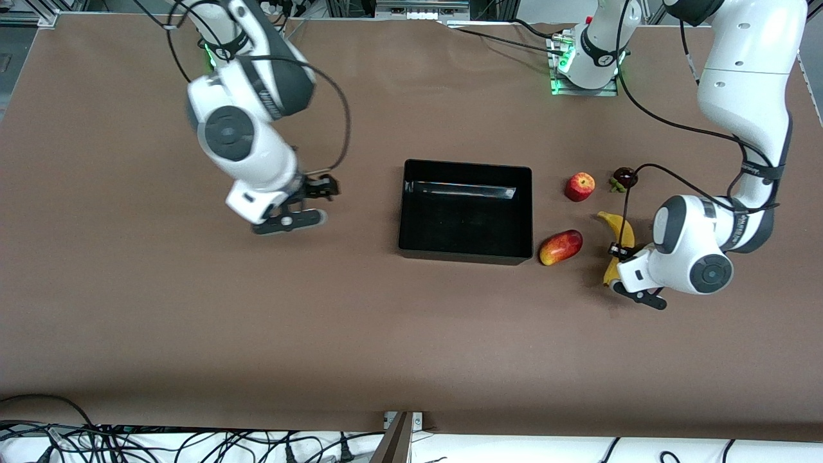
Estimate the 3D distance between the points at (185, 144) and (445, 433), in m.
1.040
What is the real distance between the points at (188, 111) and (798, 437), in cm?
140.9
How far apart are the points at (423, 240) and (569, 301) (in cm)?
39.9
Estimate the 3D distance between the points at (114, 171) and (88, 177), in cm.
6.9
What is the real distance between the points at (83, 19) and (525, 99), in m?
1.414
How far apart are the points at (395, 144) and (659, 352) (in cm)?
86.2
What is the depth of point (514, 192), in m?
1.145
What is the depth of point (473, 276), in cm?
107.6
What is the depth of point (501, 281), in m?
1.068
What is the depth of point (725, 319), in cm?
104.1
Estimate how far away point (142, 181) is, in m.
1.159
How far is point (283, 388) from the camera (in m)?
0.988
